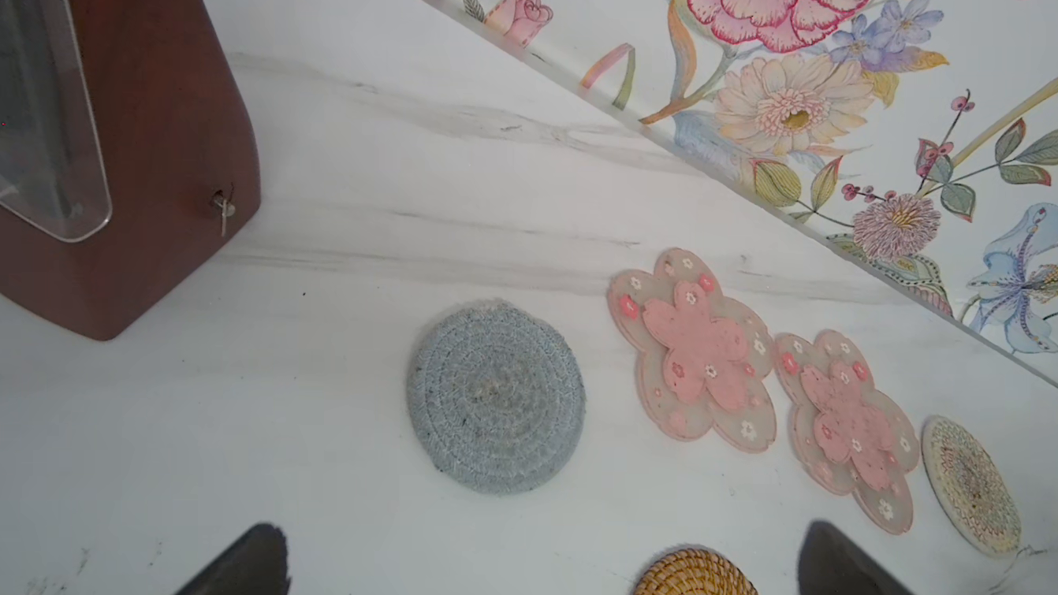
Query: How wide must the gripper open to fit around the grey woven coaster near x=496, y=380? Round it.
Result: 0.10 m
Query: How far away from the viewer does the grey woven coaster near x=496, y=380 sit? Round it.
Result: 0.31 m
